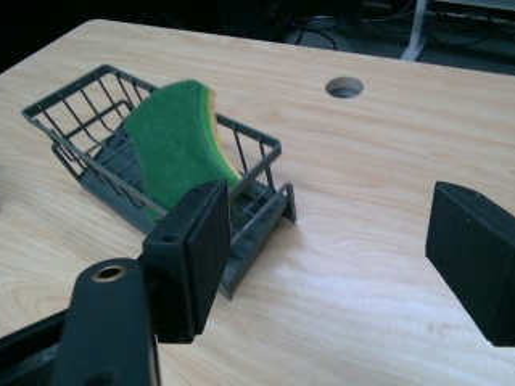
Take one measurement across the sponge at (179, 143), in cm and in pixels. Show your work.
Physical size ≈ 6.5 cm
Endpoints: (138, 157), (216, 131)
Apparent size = sqrt((216 - 138)^2 + (157 - 131)^2) = 82 px
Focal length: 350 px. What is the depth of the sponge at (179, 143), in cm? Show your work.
Distance = focal length * physical size / apparent size = 350 * 6.5 / 82 = 27.7 cm
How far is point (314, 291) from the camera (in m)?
0.28
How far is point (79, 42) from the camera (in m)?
0.62
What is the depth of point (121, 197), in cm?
35.0
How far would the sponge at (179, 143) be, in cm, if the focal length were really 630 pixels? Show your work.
Distance = focal length * physical size / apparent size = 630 * 6.5 / 82 = 49.9 cm
